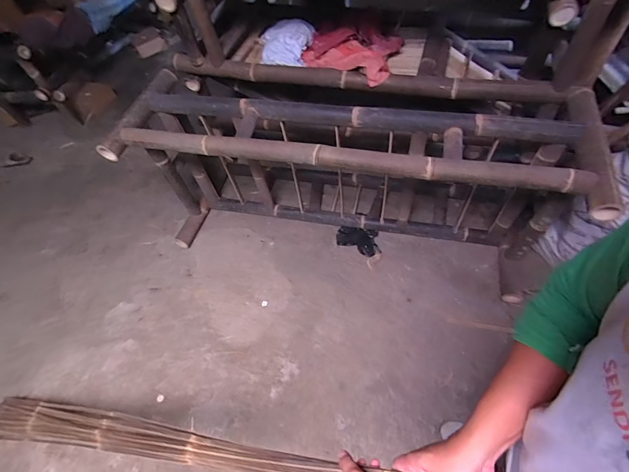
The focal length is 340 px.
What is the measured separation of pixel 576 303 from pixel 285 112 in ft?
3.69

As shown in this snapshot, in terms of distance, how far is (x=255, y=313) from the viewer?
5.331 ft

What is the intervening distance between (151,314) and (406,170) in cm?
141.2

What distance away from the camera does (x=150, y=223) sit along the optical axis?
2048mm

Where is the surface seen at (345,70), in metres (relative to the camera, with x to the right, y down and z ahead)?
(0.130, -0.698, 1.409)

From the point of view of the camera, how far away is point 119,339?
5.349 ft

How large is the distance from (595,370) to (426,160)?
867 mm

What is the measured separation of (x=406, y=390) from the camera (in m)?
1.37

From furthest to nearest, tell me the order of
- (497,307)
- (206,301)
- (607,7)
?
(206,301), (497,307), (607,7)

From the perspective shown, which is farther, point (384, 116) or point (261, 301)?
point (261, 301)

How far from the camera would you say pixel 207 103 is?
136.1cm

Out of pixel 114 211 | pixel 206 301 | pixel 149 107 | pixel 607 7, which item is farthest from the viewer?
pixel 114 211

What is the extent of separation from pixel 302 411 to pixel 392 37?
5.663 feet

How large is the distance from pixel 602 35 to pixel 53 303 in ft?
9.00

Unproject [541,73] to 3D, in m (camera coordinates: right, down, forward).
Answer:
(1.079, -0.776, 1.597)

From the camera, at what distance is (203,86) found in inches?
68.70

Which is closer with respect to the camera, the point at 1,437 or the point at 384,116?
the point at 384,116

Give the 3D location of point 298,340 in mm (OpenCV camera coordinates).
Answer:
(-72, 479, 1530)

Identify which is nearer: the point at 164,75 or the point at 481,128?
the point at 481,128

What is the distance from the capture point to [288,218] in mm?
1904

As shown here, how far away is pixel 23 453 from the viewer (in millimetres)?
1381

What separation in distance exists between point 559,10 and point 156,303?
2.02 m

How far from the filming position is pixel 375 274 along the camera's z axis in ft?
5.52
